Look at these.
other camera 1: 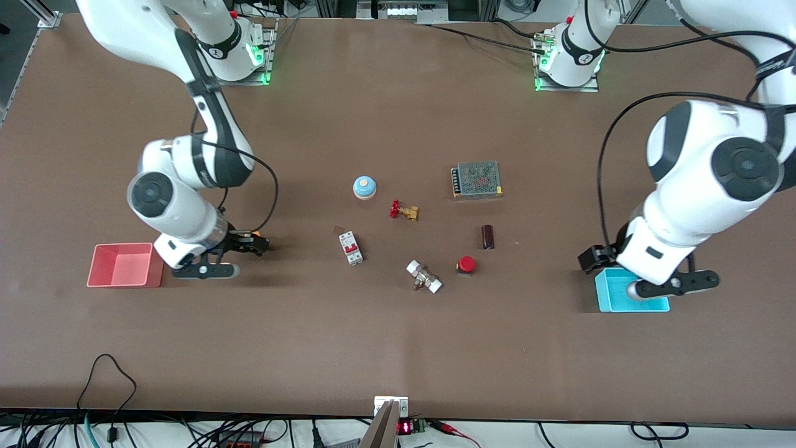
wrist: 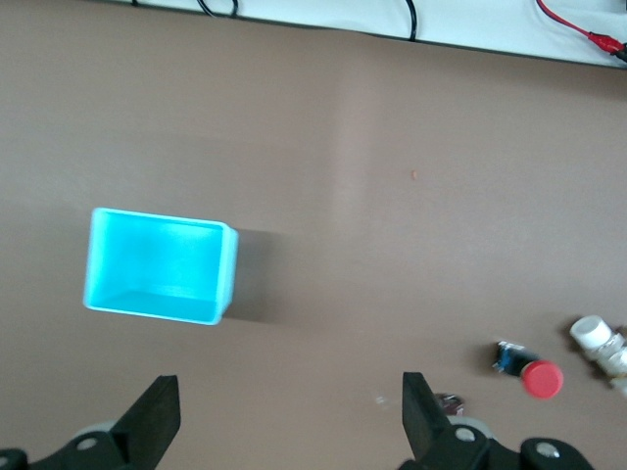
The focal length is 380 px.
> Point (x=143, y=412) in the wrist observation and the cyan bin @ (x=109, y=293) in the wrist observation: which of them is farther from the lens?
The cyan bin @ (x=109, y=293) in the wrist observation, it's more distant.
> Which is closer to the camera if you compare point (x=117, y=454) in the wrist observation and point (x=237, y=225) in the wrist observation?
Point (x=117, y=454) in the wrist observation.
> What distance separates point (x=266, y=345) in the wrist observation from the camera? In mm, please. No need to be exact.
Estimated at 473 millimeters.
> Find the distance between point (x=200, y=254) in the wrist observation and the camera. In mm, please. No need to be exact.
I'd estimate 474 millimeters.
